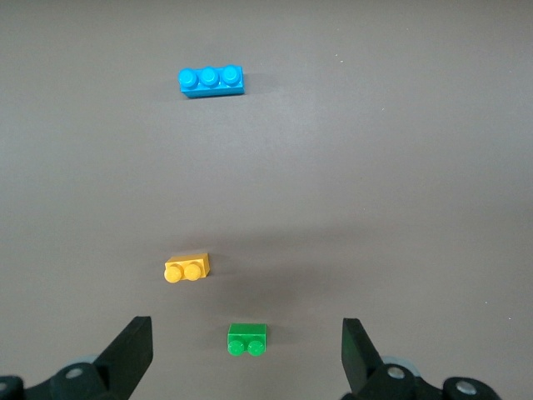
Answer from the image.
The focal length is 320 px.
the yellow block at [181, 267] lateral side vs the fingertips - left
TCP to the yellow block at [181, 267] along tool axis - 0.340 m
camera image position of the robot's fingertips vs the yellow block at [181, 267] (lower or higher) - lower
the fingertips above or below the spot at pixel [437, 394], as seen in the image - above
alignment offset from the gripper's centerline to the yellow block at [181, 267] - 0.128 m to the left; 0.068 m down
